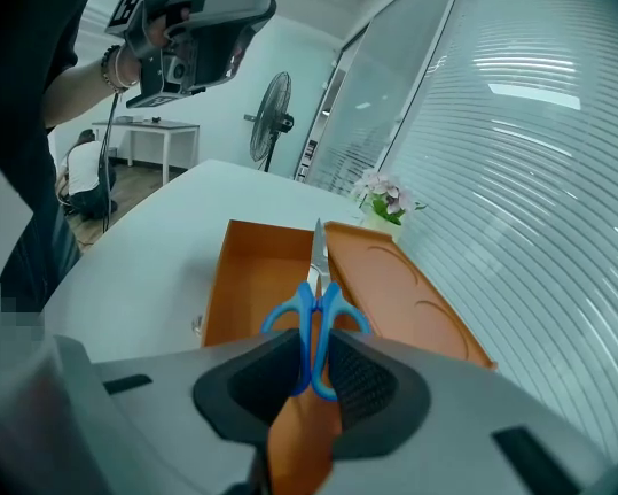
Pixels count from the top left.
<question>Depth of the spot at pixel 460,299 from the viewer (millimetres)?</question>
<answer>That's 337 millimetres.</answer>
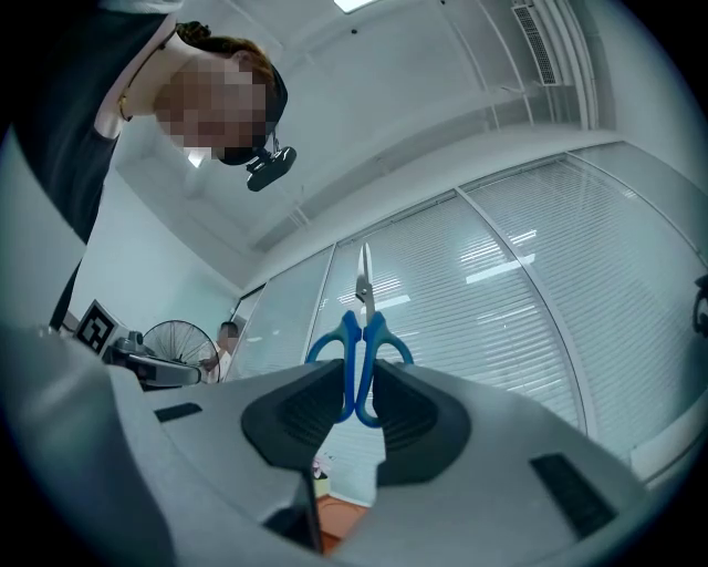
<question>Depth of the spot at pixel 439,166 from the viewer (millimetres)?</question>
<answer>That's 1378 millimetres.</answer>
